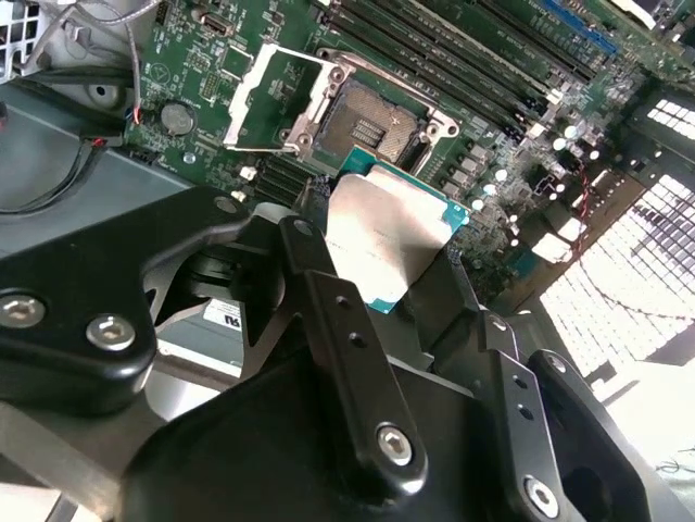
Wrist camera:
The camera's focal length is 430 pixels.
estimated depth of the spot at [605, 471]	89 mm
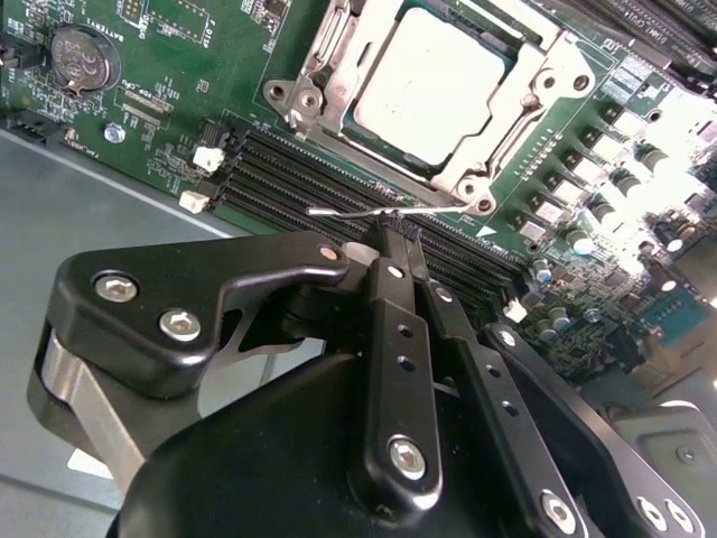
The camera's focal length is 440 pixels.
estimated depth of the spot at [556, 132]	166 mm
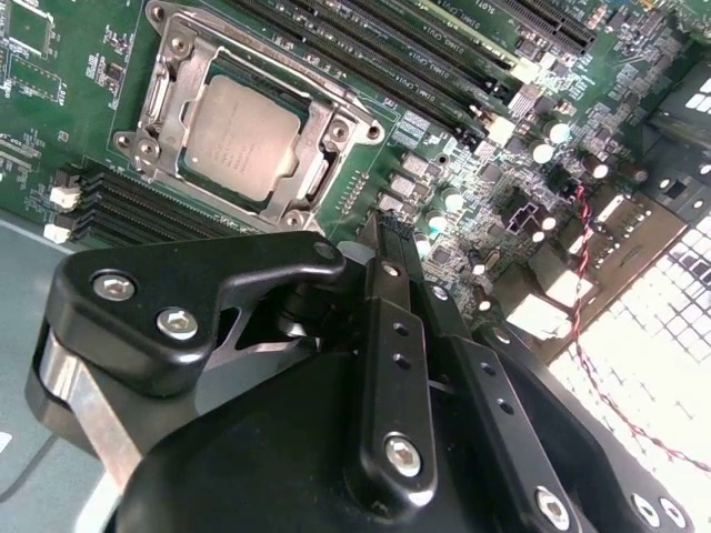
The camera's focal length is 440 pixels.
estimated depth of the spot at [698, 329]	145 mm
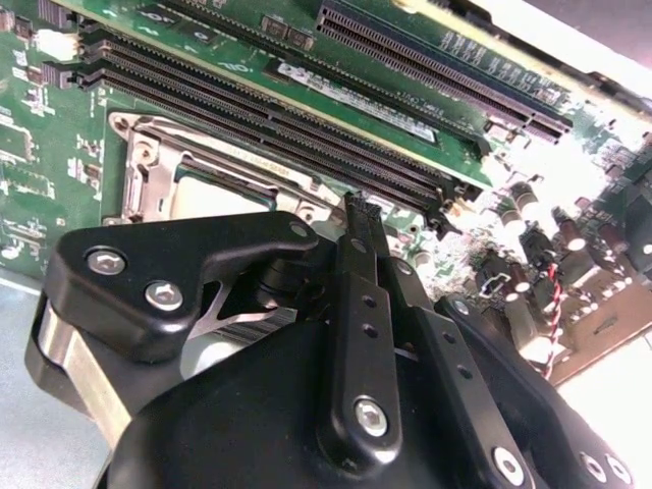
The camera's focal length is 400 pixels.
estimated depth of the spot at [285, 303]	111 mm
